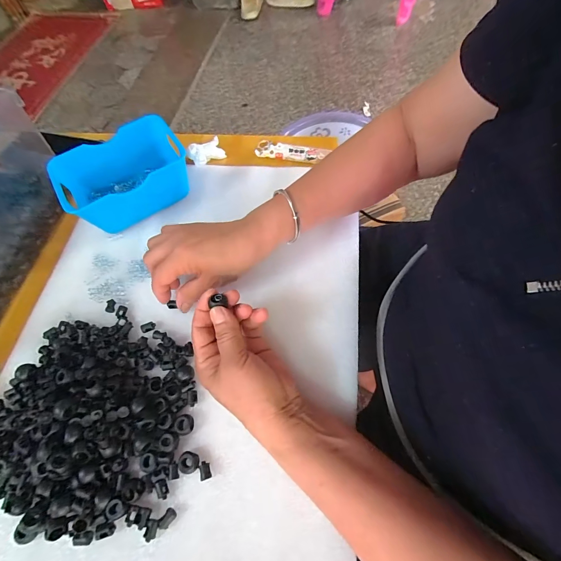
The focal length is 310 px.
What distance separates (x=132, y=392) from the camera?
29.7 cm

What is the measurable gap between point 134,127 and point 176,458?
1.283 feet

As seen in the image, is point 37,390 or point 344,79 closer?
point 37,390

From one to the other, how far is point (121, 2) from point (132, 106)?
36.12 inches

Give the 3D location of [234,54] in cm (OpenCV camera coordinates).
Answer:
(-21.5, -105.7, 144.5)

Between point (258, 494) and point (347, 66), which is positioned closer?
point (258, 494)

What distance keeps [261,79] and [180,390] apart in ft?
4.772

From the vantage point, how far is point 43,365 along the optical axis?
31.9 centimetres

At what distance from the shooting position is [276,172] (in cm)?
44.2

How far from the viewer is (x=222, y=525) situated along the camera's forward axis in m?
0.260

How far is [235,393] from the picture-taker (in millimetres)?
249

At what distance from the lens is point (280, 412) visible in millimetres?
252

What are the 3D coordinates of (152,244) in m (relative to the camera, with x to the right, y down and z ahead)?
(-0.138, -0.038, 0.332)

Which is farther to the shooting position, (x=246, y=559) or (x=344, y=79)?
(x=344, y=79)

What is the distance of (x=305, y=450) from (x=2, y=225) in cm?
42.8

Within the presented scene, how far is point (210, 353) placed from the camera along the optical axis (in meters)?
0.276

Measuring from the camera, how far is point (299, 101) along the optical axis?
4.266ft

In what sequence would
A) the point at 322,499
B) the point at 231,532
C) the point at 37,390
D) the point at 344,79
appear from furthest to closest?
1. the point at 344,79
2. the point at 37,390
3. the point at 231,532
4. the point at 322,499

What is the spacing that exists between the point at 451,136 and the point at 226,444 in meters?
0.359

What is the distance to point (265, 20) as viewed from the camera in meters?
1.569

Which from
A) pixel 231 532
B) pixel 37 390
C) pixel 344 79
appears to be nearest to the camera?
pixel 231 532

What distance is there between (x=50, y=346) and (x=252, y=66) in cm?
152.0

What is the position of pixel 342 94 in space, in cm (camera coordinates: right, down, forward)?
(25.9, -78.1, 129.8)
